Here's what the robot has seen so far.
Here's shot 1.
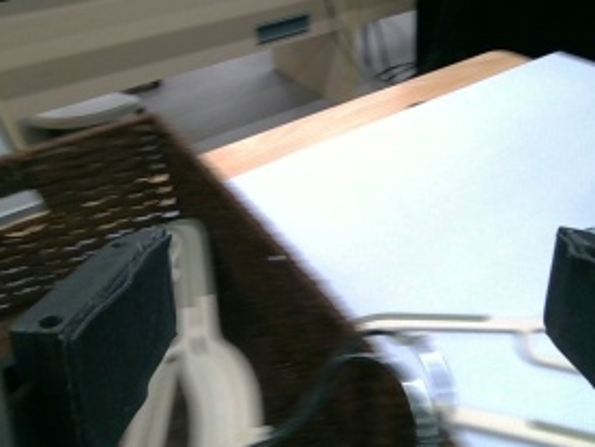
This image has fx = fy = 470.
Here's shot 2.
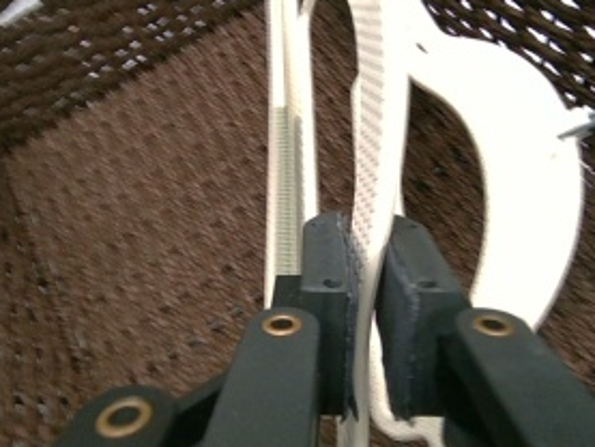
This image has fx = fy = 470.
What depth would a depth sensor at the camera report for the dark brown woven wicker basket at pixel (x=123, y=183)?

Approximately 27 cm.

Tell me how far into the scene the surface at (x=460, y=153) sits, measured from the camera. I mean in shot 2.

Approximately 23 cm.

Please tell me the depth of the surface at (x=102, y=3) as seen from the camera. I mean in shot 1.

Approximately 128 cm.

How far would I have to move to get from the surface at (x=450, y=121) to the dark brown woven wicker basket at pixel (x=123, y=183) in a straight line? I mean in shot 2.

Approximately 18 cm.

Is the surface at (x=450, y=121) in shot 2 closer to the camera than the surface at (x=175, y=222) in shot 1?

Yes.

